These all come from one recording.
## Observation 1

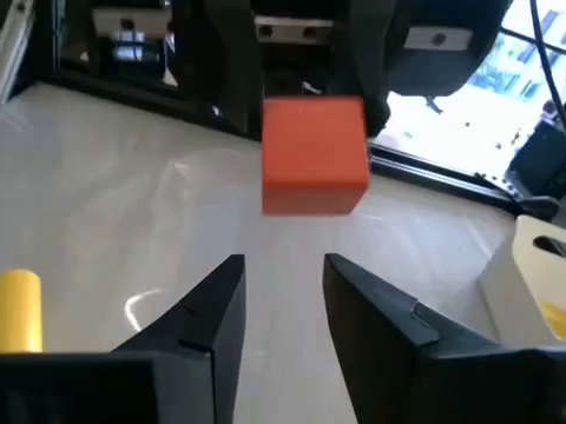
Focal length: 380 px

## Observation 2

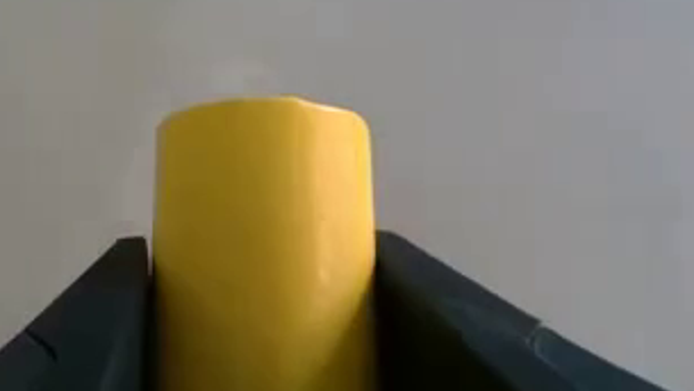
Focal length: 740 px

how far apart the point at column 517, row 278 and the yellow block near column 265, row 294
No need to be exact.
approx. 3 inches
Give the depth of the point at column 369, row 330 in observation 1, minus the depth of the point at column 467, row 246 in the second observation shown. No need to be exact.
-3 inches
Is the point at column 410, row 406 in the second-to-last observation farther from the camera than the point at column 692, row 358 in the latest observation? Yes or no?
no
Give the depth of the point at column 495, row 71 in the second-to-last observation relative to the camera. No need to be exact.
approx. 167 inches
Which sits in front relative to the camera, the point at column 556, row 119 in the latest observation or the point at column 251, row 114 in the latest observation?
the point at column 251, row 114 in the latest observation
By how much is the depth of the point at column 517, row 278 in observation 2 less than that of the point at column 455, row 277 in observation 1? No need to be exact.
11 inches
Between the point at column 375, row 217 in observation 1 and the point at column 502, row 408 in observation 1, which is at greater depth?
the point at column 375, row 217 in observation 1
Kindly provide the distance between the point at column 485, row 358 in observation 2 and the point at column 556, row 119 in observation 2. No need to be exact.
approx. 4 inches
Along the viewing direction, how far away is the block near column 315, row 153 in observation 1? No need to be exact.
approx. 4 inches
